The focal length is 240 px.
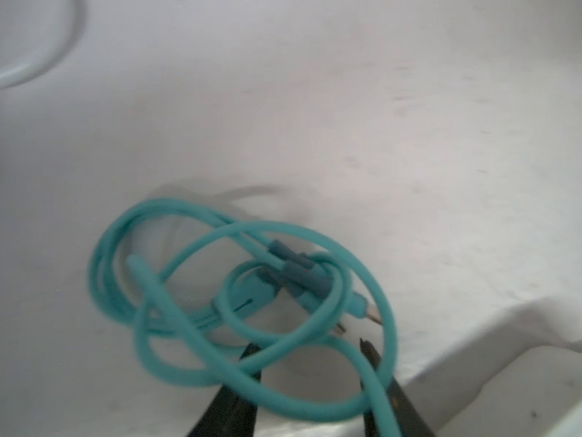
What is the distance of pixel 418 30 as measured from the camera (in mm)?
118

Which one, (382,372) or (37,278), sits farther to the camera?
(37,278)

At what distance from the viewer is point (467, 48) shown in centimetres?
11.6

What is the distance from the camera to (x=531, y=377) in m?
0.09

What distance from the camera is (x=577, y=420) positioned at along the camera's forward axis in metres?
0.07

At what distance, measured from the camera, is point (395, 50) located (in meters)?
0.12

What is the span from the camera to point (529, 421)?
0.08 metres

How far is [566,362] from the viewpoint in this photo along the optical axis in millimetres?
89

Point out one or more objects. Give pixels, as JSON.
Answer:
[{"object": "teal cable", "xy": [240, 265]}]

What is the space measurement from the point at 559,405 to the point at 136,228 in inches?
6.79

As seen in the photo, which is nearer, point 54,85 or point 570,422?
point 570,422

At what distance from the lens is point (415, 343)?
0.11 m

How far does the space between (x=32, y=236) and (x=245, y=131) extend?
100 mm

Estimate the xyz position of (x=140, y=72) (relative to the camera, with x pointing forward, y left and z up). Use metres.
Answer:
(0.119, 0.070, 0.064)

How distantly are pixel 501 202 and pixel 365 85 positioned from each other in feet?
0.27

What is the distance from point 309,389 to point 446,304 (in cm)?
7.0

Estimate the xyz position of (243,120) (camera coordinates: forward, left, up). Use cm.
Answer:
(11.6, 2.1, 4.3)
